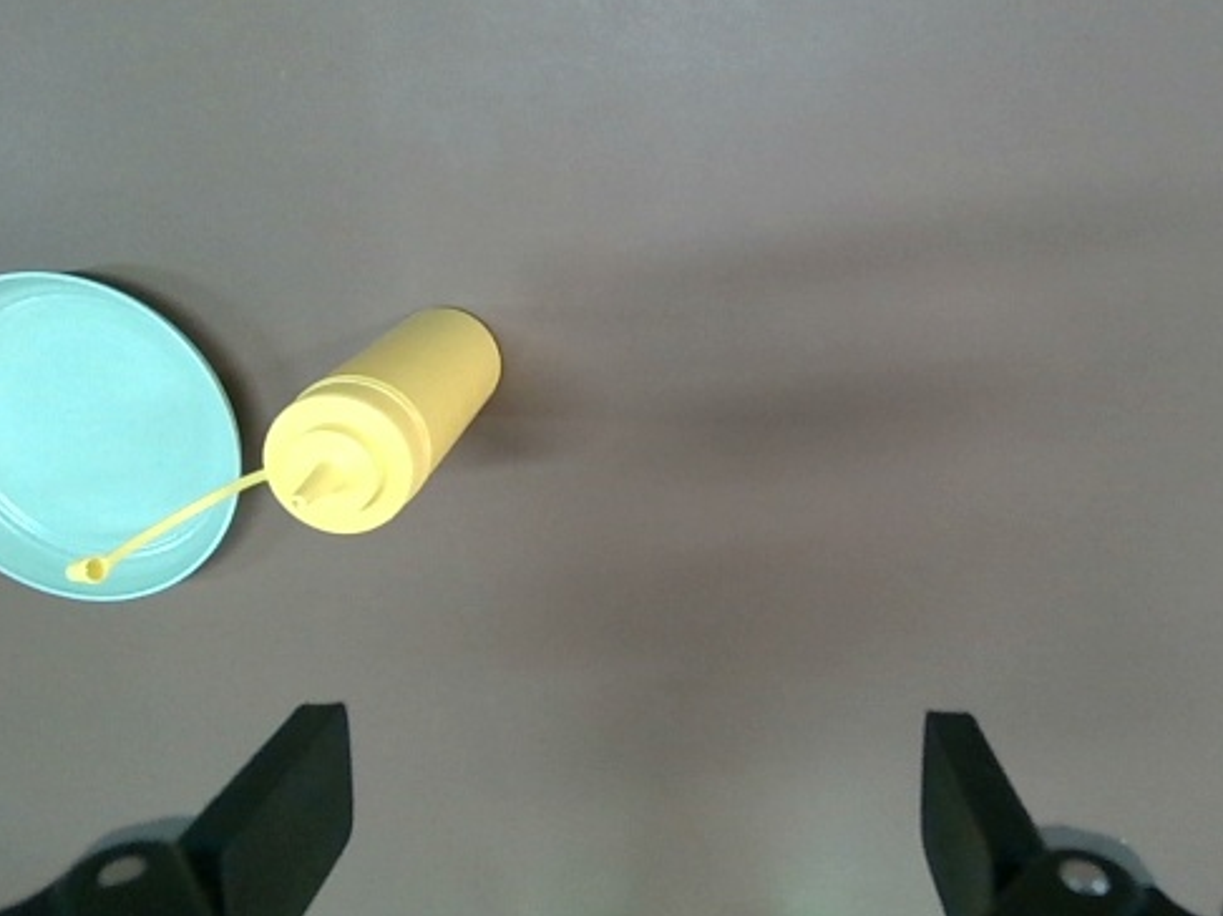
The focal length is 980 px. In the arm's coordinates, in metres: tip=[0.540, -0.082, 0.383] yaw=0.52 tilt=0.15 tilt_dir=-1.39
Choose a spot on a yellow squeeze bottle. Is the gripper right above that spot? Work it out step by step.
Yellow squeeze bottle: pixel (366, 434)
Where the gripper would land: (719, 305)
Offset right in the image ≈ -0.137 m
Offset up in the image ≈ -0.023 m
Image right, in the arm's axes = (cos(yaw), sin(yaw)) = (cos(0.52), sin(0.52)) = (0.868, 0.497)
Image up, in the arm's axes = (-sin(yaw), cos(yaw)) = (-0.497, 0.868)
Move = offset right × image right + offset up × image up = -0.137 × (0.868, 0.497) + (-0.023) × (-0.497, 0.868) = (-0.107, -0.088) m
Target = tip + move = (0.540, -0.082) + (-0.107, -0.088) = (0.433, -0.170) m
Length of the move = √((-0.107)² + (-0.088)²) = 0.139 m
Lined up (within 0.02 m)? 0.139 ≥ 0.02, so no
